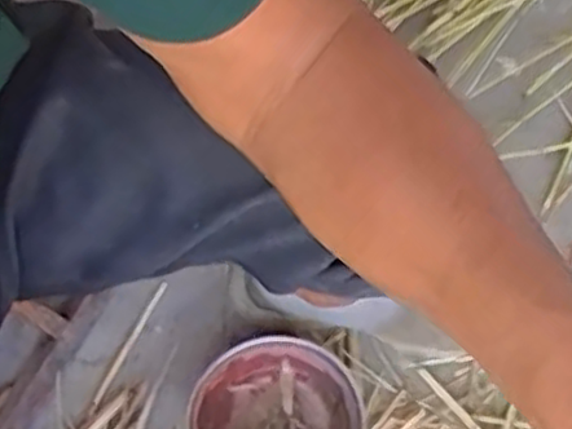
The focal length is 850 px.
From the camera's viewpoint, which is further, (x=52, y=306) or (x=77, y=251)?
(x=52, y=306)

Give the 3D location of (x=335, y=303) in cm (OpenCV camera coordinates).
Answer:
(4.6, 8.2, 79.1)

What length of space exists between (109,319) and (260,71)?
57.6 cm

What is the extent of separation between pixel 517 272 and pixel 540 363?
0.034m

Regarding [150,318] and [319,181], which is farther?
[150,318]

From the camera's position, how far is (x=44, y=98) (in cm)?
49.7

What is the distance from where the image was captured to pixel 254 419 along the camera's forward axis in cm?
84.4

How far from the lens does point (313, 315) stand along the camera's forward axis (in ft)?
2.688

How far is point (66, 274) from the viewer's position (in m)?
0.554

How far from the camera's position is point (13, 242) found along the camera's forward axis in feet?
1.750

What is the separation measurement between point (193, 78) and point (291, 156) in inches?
2.22

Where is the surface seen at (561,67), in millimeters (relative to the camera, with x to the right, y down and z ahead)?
(328, -175, 1011)

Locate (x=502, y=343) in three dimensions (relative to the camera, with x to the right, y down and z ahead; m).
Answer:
(0.078, 0.047, 0.305)

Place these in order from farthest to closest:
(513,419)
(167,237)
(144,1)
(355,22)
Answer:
1. (513,419)
2. (167,237)
3. (355,22)
4. (144,1)

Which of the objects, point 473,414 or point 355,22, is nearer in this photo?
point 355,22

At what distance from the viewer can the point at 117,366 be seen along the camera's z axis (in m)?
0.872

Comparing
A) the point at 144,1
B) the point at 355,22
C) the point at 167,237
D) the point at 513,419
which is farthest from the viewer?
the point at 513,419

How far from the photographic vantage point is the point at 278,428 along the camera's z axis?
83.6 cm

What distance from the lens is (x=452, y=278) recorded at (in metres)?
0.322

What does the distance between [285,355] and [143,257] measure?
366 mm

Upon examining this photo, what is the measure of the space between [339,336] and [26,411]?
1.036 feet

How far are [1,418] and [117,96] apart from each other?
48.2 centimetres

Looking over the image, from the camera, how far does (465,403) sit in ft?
2.756
